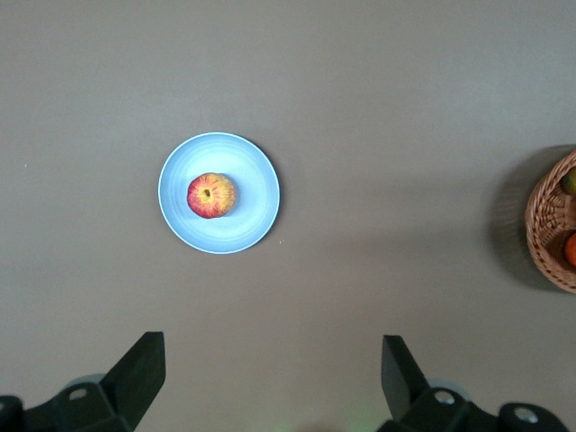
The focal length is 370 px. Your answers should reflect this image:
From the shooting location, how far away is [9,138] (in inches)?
24.82

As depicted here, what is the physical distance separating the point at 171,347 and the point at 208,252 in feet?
0.689

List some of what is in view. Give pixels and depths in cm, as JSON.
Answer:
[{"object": "basket", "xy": [560, 227], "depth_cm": 58.6}]

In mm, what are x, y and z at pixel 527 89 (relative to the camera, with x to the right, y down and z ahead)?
(380, -200, 570)

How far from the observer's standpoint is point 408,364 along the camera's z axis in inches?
4.84

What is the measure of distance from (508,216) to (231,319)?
1.678ft

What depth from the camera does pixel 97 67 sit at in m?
0.601

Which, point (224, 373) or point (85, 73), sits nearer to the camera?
point (85, 73)

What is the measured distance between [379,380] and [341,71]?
546 millimetres

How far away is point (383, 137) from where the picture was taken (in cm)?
59.6

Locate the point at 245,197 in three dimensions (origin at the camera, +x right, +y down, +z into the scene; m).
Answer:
(-0.071, -0.031, 0.621)

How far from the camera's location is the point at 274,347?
67.3cm

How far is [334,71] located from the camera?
583mm

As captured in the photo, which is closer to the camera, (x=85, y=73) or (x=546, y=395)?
(x=85, y=73)

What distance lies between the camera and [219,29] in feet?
1.905

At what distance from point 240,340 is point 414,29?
60.0cm

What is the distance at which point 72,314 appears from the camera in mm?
683

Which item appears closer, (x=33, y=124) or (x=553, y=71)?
(x=553, y=71)
